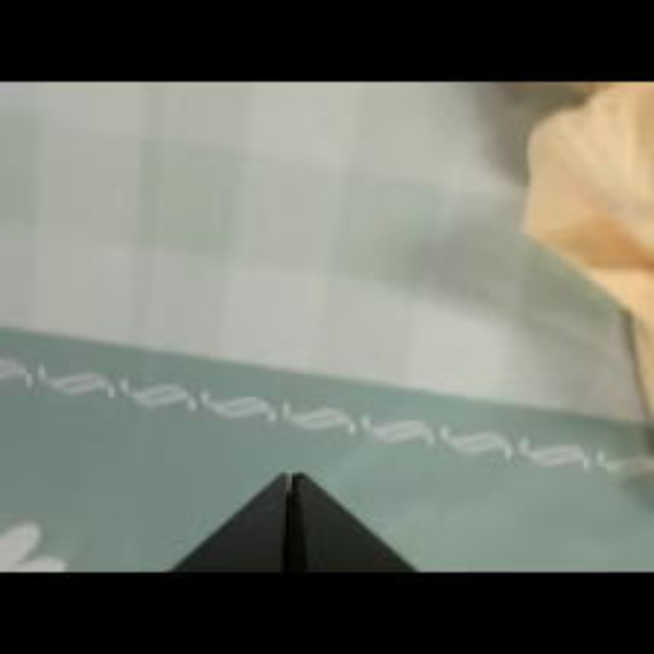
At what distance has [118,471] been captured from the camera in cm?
31.2

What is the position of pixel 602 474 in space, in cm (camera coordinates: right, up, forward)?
(14.9, -5.2, 31.4)

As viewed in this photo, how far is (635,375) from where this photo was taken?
29.9cm

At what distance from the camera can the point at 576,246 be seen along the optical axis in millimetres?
274

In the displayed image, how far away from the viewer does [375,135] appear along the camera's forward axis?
10.43 inches

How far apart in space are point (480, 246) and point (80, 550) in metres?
0.23

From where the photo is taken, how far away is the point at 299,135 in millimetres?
265

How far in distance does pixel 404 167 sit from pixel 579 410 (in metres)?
0.14

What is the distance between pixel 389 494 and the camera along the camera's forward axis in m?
0.32

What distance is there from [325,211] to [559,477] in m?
0.17

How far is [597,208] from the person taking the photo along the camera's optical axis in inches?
10.59

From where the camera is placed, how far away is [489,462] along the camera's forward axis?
0.31 m

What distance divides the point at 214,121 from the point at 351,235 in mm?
71

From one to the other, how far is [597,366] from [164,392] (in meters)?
0.19

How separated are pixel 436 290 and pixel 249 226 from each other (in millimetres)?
84

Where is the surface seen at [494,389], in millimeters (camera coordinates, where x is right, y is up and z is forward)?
(95, -12, 302)

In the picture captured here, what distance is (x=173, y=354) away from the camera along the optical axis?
29.6cm

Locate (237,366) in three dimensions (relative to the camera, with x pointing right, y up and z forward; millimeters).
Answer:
(-20, -1, 297)
